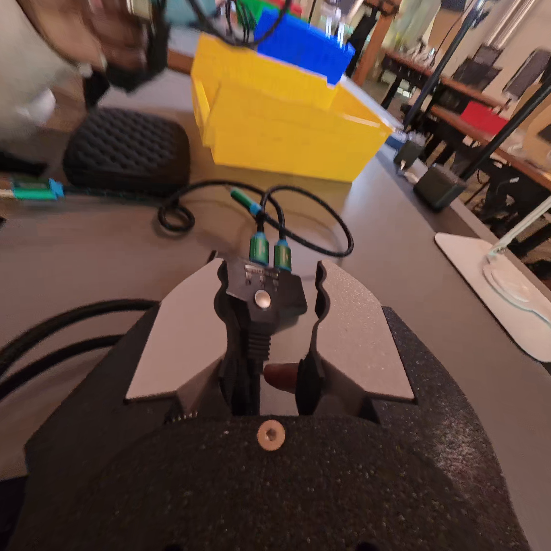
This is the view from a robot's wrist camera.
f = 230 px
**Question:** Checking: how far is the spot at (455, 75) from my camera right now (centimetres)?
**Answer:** Approximately 263.4 centimetres.

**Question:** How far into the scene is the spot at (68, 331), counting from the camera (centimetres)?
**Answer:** Approximately 16.0 centimetres.

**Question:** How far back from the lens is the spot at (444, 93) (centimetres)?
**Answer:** Approximately 193.9 centimetres.

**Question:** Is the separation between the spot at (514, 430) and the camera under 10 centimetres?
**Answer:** No.

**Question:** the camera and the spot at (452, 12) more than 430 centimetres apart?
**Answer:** No.

